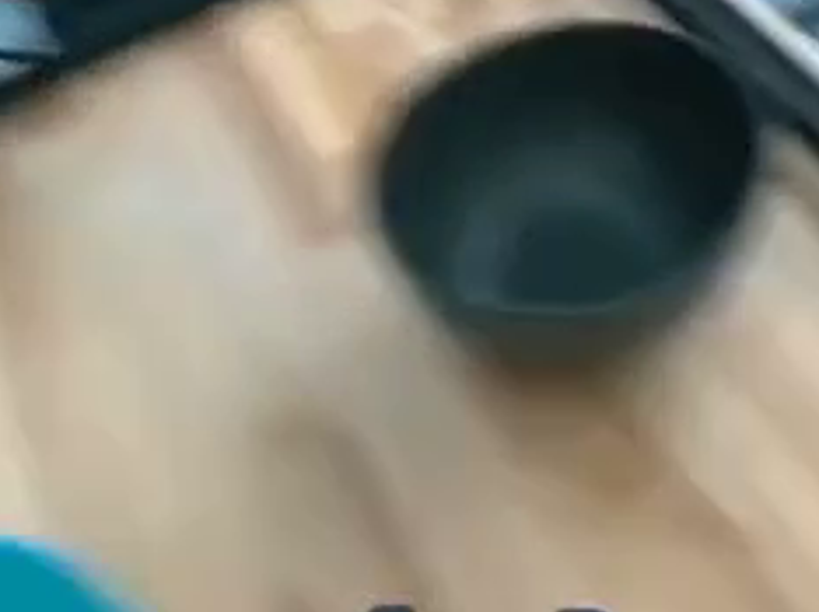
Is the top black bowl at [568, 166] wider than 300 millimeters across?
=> No
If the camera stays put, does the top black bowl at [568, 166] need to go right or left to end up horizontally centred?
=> Left
